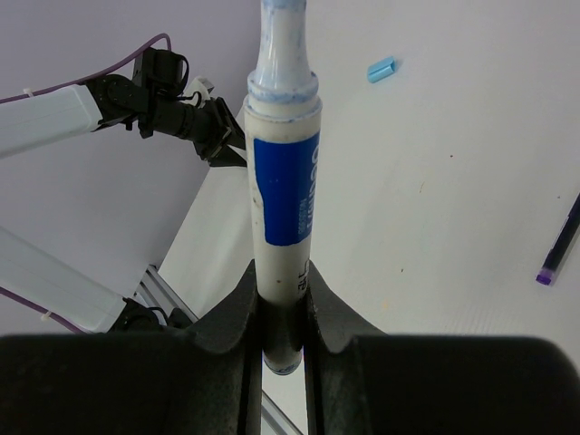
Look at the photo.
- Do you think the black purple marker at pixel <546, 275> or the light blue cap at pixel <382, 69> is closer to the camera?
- The black purple marker.
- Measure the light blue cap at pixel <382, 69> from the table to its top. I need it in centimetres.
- Around 1.6 cm.
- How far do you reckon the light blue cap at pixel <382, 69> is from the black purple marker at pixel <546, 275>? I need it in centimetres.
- Around 34.8 cm.
